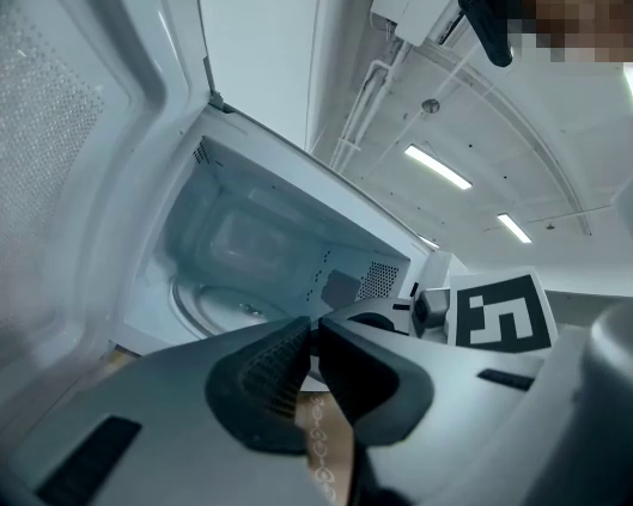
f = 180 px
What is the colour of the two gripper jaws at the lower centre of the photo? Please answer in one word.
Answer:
Black
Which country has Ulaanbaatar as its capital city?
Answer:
Mongolia
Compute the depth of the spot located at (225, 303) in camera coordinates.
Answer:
around 0.28 metres
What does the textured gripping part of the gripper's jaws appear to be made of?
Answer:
It appears to be made of rubber or a similar flexible plastic.
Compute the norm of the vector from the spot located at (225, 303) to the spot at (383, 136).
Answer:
around 4.06 metres
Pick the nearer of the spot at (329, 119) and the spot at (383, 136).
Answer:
the spot at (329, 119)
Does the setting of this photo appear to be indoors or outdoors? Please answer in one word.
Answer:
Indoors
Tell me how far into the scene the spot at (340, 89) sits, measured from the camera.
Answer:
around 2.03 metres
